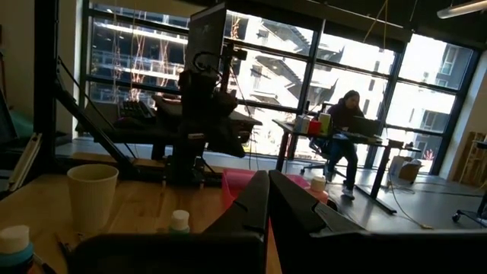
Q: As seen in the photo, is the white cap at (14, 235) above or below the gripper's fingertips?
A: Below
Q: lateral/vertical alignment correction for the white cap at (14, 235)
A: Left by 28 centimetres / down by 15 centimetres
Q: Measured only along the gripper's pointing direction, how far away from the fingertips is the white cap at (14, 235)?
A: 13 centimetres
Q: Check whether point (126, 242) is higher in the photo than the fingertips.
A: No
